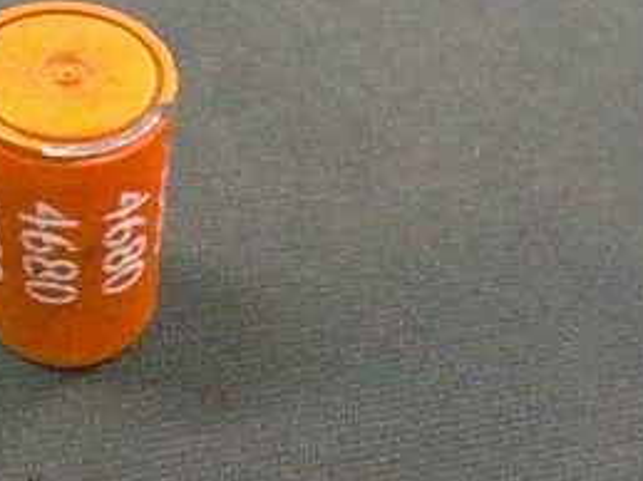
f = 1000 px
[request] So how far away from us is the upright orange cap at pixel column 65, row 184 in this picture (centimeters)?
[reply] about 18.5 centimeters
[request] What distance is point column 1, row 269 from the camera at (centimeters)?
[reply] about 21.2 centimeters
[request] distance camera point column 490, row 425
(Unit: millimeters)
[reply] about 248 millimeters
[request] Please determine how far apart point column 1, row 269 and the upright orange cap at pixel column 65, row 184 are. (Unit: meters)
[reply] about 0.038 meters
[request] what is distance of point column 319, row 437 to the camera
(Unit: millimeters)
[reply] about 236 millimeters
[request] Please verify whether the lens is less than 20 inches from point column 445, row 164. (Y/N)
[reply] Y
